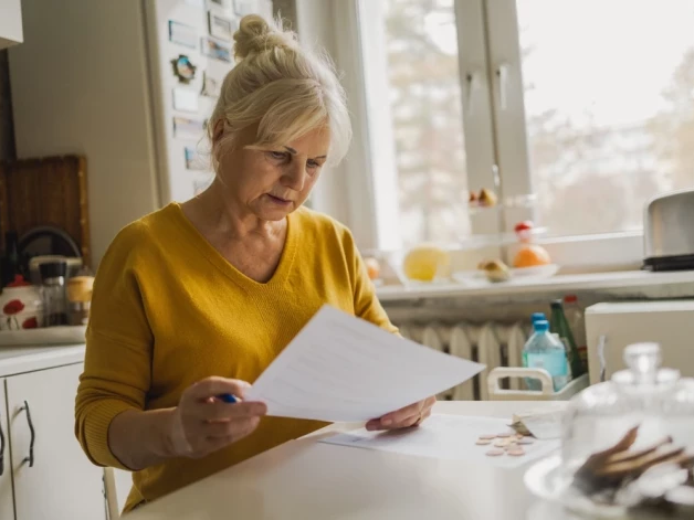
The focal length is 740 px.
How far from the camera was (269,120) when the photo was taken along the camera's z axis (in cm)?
106

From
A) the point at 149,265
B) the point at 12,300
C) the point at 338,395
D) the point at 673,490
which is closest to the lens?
the point at 673,490

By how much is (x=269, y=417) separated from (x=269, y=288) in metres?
0.19

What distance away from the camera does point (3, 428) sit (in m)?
1.52

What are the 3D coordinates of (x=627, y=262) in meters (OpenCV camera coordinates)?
(0.73, 0.01, 1.93)

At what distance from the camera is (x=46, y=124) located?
6.90 ft

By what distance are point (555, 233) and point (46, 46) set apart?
1.53 meters

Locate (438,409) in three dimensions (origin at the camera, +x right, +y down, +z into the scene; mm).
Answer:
(133, 217, 1078)

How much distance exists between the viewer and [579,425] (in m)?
0.63

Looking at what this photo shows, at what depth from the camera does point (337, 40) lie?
2.40 meters

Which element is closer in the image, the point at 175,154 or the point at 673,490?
the point at 673,490

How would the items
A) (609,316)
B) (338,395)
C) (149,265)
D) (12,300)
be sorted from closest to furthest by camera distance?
1. (338,395)
2. (149,265)
3. (609,316)
4. (12,300)

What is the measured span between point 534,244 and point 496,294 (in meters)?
0.21

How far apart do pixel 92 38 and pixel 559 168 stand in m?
1.33

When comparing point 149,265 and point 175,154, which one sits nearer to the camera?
point 149,265

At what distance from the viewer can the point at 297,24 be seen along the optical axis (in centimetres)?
232

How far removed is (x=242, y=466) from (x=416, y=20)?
1740mm

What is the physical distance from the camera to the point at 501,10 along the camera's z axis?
2.10 metres

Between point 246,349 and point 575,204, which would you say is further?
point 575,204

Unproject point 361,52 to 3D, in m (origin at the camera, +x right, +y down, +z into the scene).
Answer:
(0.05, -0.66, 2.37)

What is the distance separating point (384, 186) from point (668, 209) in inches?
37.1

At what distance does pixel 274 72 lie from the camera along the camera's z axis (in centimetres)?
109

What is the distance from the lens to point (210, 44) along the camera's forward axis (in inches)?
82.8
